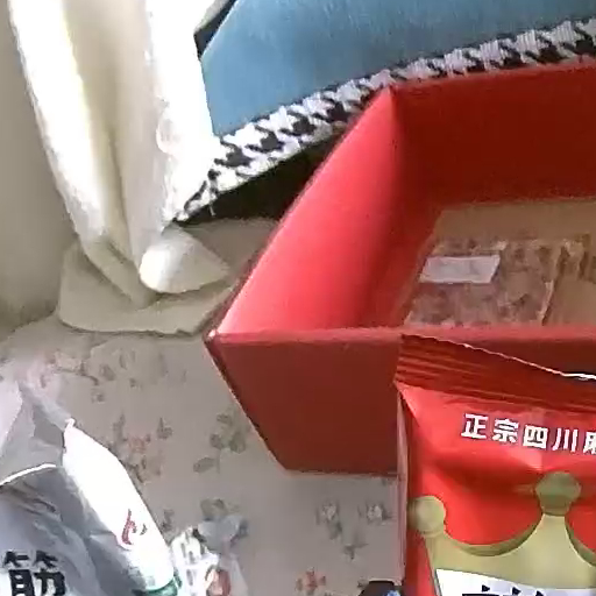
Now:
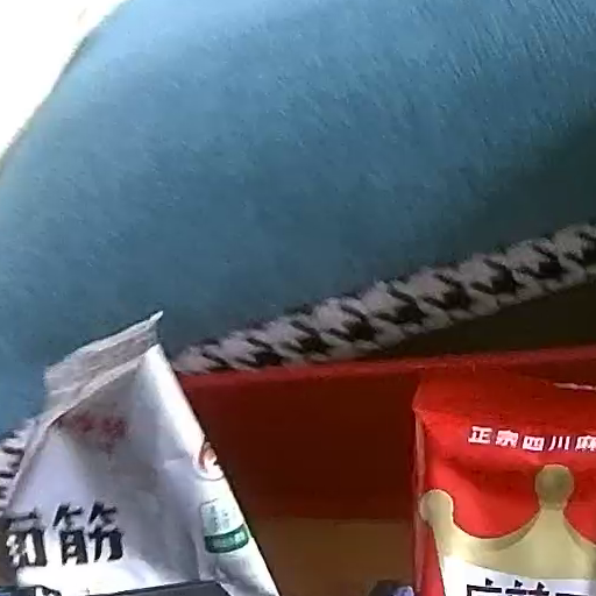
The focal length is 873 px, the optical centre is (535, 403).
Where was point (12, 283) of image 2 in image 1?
[284, 3]
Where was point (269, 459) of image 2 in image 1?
[469, 148]
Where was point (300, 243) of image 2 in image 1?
out of view
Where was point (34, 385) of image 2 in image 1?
[290, 79]
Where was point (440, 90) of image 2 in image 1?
out of view
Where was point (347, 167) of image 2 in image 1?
out of view
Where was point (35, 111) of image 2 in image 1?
out of view
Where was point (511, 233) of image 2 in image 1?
out of view
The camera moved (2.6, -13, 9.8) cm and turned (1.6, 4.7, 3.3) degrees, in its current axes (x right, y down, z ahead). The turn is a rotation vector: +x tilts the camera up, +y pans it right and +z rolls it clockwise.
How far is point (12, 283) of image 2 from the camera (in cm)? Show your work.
In image 1: (284, 3)
Lens distortion: too large to triangulate
Depth by eye ~ 26.8 cm
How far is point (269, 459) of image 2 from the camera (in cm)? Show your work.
In image 1: (469, 148)
Lens distortion: too large to triangulate
Depth by eye ~ 31.1 cm
